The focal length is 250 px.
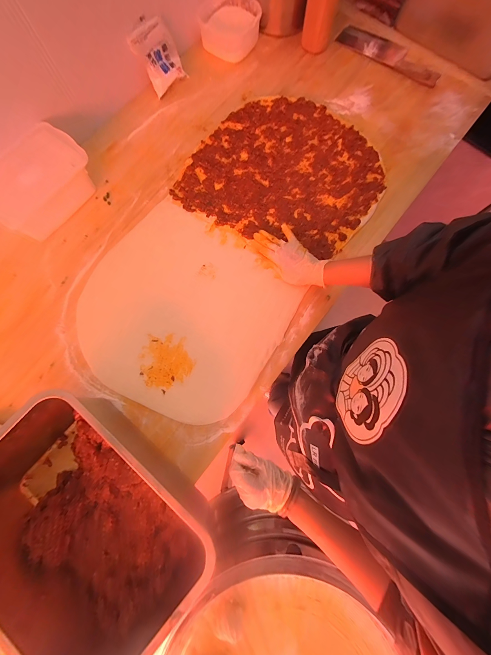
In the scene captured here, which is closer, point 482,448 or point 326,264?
point 482,448

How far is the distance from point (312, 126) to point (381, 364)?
779mm

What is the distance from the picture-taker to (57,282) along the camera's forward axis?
2.081 feet

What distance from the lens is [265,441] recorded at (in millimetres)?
1356

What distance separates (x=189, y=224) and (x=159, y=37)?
0.571 metres

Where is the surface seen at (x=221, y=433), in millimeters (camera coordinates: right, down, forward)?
(-52, 234, 558)

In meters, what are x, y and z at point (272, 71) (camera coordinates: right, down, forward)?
(0.090, -0.851, 0.841)

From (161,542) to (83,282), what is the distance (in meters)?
0.600

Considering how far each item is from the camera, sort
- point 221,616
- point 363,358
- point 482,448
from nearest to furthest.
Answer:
point 482,448 → point 363,358 → point 221,616

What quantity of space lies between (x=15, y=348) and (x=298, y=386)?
66.7 centimetres

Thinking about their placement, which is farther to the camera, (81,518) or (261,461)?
(81,518)

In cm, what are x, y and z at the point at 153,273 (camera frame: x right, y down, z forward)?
(-23.5, -13.8, 64.6)

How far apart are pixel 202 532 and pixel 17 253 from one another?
0.763m

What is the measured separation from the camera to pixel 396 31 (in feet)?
2.976

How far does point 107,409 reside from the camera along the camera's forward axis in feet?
1.803

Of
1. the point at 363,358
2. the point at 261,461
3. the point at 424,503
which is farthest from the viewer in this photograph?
the point at 261,461

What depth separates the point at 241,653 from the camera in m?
0.507

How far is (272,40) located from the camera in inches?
34.09

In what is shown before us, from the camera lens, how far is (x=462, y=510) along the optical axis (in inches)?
6.47

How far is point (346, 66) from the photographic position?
0.832m

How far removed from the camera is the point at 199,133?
74.1 cm

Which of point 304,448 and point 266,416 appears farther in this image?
point 266,416

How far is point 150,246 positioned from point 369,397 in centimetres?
61.2
